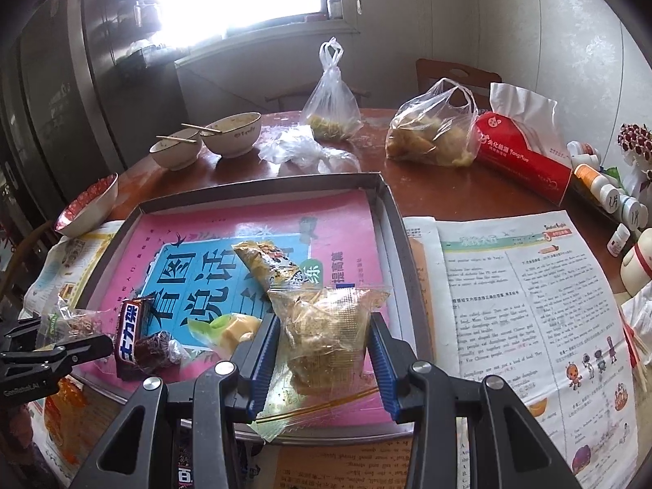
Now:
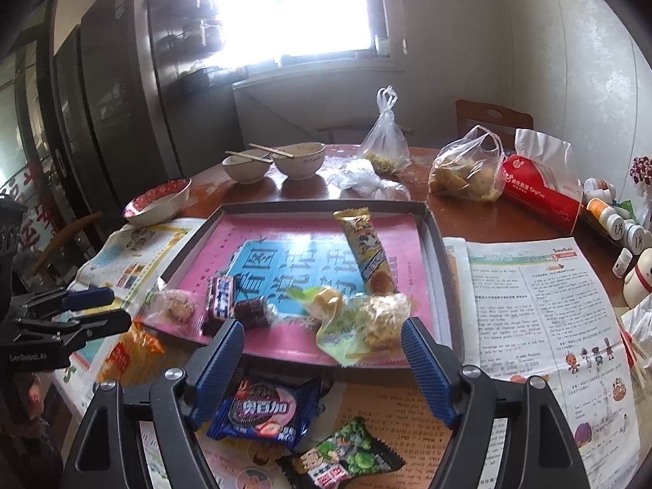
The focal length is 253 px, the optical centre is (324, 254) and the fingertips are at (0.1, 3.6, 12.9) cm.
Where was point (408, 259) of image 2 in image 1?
[359, 254]
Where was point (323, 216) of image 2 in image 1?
[250, 202]
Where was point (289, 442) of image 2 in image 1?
out of view
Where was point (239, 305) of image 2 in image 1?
[139, 345]
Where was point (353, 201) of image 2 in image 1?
[286, 179]
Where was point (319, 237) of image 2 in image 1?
[244, 231]
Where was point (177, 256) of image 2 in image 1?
[91, 277]
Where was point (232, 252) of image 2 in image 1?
[149, 261]
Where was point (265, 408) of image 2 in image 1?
[186, 477]
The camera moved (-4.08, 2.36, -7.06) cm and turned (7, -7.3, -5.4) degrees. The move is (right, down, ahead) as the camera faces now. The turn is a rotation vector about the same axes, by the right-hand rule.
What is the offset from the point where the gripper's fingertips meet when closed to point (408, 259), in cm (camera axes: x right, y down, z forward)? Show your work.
Match in image 1: (359, 254)
Lens distortion: small
With the camera's turn undone = (359, 254) rotated by (-7, 7.3, 5.4) degrees = (391, 290)
Parallax in y = 290 - 259 = 31 px
Pixels from centre = 290 - 254 = 36 px
Depth = (focal length * move down - pixels from centre * move ahead) / parallax = (253 * 2.36 - 36 * (-7.06)) / 31 = (597.08 - (-254.16)) / 31 = 851.24 / 31 = 27.5 cm
Right of the camera ≈ 9.6 cm
Down from the camera ≈ 0.6 cm
From the fingertips = (right, down, depth) - fingertips = (9.6, 0.6, 27.5) - (0.1, 3.6, 12.9) = (9.5, -3.0, 14.6) cm
Between the fingers? no
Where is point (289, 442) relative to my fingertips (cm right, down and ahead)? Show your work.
Match in image 1: out of view, so can't triangulate
Depth ≈ 13.0 cm
Right of the camera ≈ -2.3 cm
Down from the camera ≈ 12.2 cm
From the fingertips = (right, down, depth) - fingertips = (-2.3, 12.2, 13.0) - (0.1, 3.6, 12.9) = (-2.4, 8.6, 0.1) cm
Between the fingers? no
